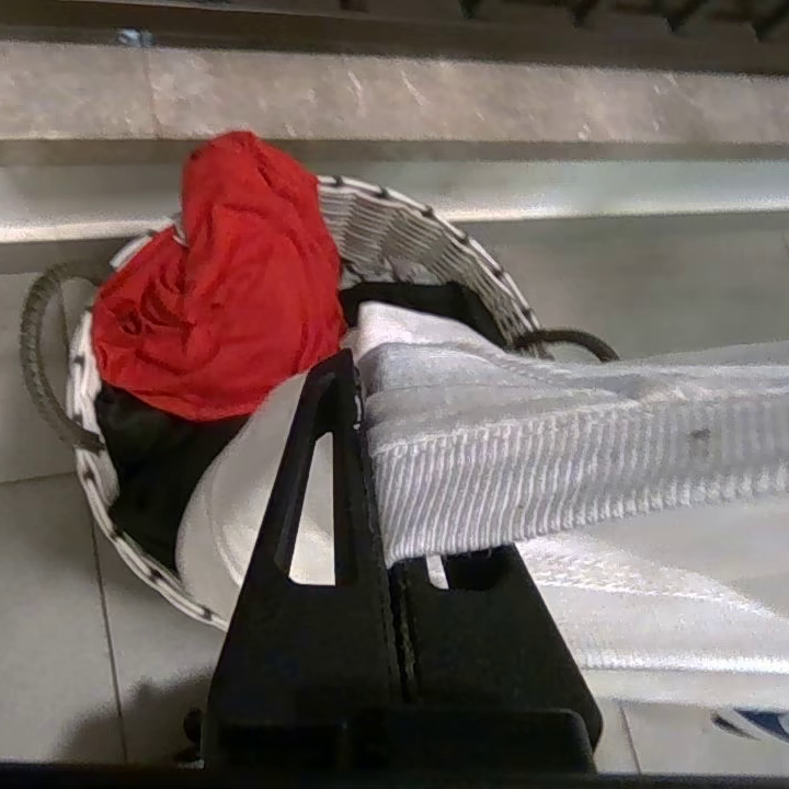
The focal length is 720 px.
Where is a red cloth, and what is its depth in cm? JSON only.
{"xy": [215, 313], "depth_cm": 50.0}
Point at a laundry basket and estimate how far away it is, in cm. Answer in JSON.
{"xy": [400, 244], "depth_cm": 63.8}
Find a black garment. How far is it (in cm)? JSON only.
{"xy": [166, 447], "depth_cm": 49.8}
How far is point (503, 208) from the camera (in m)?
0.913
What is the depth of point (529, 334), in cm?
59.5
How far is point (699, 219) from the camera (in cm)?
108.1
